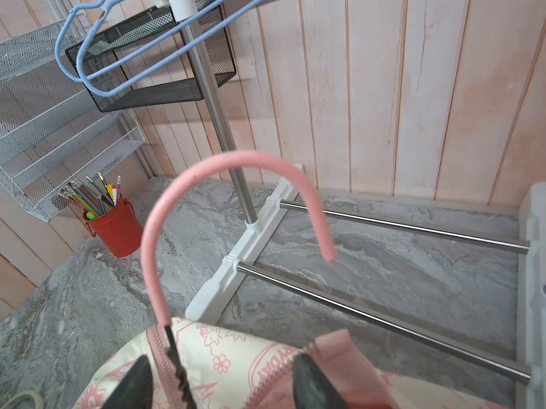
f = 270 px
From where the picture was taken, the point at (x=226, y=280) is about 438 mm away.
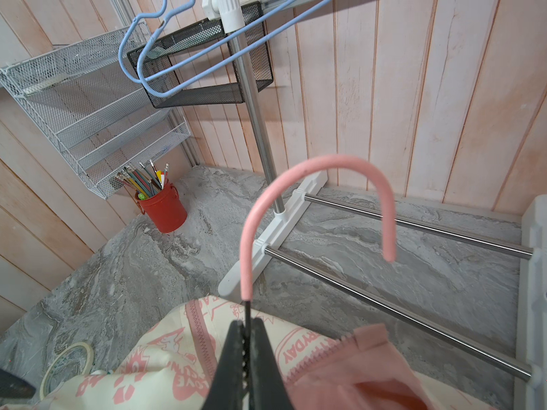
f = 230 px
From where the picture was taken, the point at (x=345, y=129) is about 531 mm away.
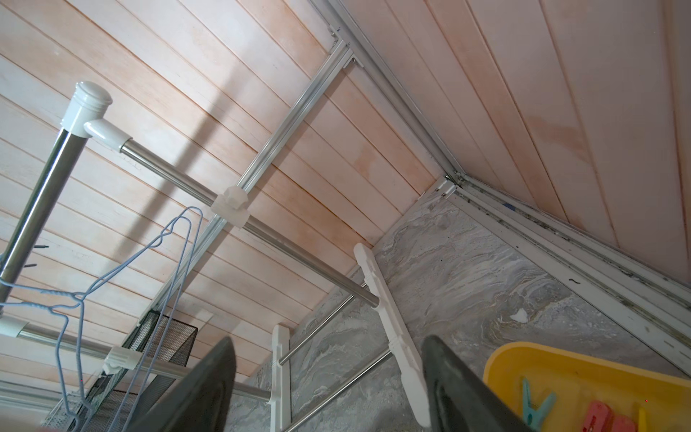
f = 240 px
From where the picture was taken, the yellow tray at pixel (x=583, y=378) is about 276 mm away.
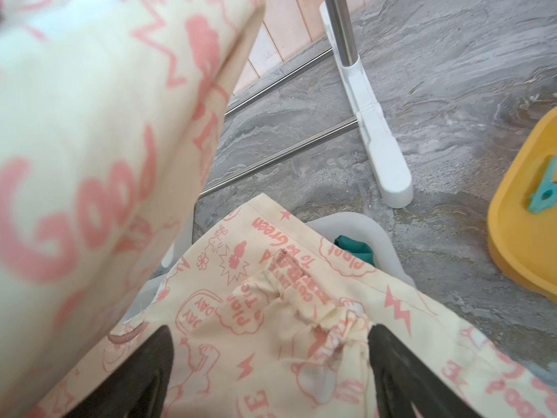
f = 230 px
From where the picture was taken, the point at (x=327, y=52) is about 422 mm away.
